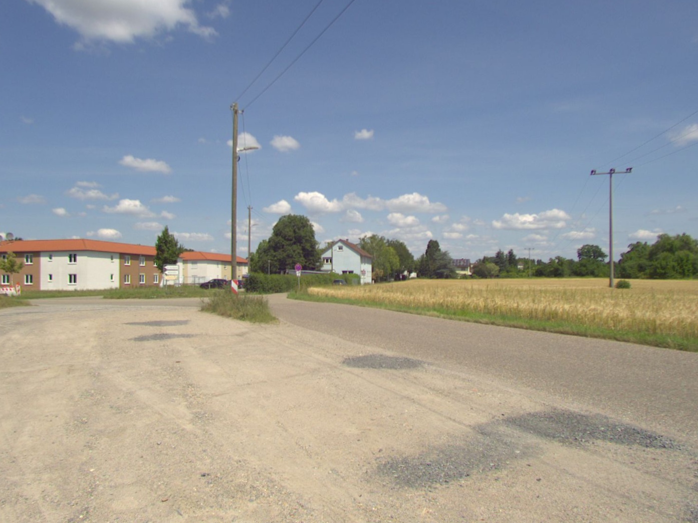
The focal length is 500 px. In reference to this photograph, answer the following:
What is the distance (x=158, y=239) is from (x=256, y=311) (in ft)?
108

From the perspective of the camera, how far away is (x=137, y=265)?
77.7m

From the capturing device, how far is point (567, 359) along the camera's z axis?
8.41 m

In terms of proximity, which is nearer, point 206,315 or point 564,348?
point 564,348

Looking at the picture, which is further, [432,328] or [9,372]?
[432,328]

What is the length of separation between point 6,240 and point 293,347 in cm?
7842

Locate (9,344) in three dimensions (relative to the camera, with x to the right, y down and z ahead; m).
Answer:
(-8.33, 1.97, 11.67)

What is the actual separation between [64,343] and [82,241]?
66.8 m

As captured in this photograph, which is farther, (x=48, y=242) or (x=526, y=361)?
(x=48, y=242)

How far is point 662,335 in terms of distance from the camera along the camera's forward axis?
10536 mm

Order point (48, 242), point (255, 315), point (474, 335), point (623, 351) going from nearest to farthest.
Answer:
point (623, 351), point (474, 335), point (255, 315), point (48, 242)

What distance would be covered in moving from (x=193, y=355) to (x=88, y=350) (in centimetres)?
244

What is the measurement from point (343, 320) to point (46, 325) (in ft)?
34.8

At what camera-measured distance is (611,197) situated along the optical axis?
2191 inches

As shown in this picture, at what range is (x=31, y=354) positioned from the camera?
9656 millimetres

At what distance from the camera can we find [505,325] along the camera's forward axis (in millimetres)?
13817

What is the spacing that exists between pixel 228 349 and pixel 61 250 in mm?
67926

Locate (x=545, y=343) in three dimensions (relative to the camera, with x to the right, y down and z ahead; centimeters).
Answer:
(392, 159, 1031)

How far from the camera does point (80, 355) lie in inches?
377

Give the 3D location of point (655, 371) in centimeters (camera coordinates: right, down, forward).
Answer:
(422, 148, 723)

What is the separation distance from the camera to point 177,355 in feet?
31.3

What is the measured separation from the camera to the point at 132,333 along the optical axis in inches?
531

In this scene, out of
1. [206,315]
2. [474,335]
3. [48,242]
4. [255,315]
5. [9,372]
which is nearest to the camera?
[9,372]
